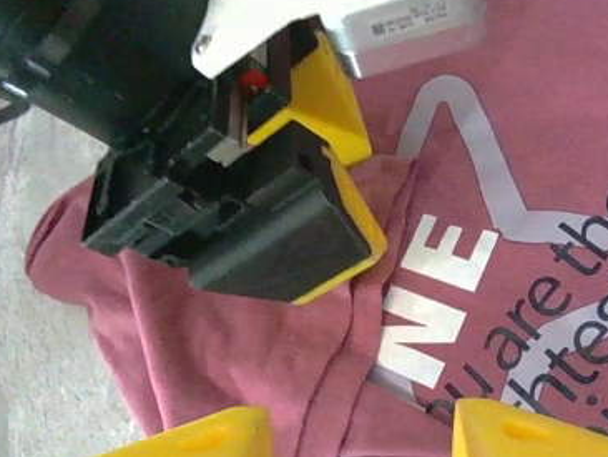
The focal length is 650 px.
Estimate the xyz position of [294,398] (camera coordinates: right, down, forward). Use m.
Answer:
(-0.003, 0.061, 0.238)

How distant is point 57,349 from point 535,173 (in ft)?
0.799

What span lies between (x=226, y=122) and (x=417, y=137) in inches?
4.52

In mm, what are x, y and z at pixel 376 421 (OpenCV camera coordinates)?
(25, 65, 223)

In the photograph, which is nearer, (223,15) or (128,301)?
(223,15)

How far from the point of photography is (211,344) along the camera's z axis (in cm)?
26.0

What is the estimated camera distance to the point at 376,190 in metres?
0.257

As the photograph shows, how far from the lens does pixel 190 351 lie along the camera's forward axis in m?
0.256

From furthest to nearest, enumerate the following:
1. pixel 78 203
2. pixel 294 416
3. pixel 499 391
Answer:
pixel 78 203 → pixel 294 416 → pixel 499 391

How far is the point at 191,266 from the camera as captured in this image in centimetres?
21.0

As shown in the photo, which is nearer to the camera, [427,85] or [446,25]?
[446,25]

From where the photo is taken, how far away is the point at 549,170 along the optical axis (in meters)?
0.225

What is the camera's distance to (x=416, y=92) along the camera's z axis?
269 mm

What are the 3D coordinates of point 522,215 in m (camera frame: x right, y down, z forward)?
(0.077, -0.005, 0.224)

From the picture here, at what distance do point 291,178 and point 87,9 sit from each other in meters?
0.067

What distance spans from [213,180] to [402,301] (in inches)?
3.59

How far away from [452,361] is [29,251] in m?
0.228

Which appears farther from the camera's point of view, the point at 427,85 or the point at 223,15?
the point at 427,85

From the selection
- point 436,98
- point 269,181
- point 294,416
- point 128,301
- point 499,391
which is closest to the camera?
point 269,181

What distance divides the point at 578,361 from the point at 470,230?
5.9cm

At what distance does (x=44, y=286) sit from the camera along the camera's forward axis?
12.99 inches

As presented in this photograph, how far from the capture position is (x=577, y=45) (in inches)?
9.30

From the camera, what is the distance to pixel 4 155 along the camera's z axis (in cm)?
43.7
